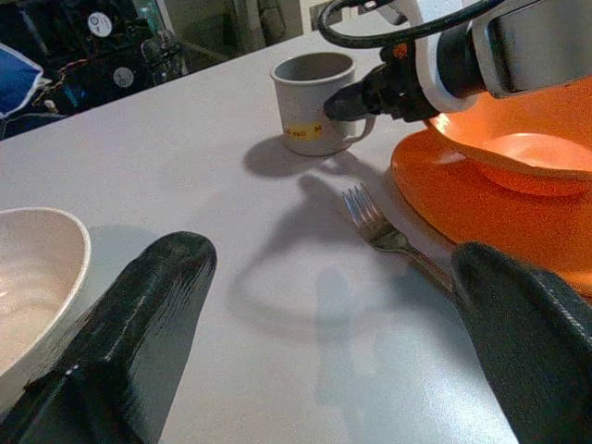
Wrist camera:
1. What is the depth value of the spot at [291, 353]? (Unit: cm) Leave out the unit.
21.1
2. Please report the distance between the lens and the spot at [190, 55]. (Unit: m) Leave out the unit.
0.796
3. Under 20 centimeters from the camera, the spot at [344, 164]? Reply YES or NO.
NO
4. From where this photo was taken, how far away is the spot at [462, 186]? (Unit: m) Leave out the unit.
0.287
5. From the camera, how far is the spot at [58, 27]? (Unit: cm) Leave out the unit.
77.1
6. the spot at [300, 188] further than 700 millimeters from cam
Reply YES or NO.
NO
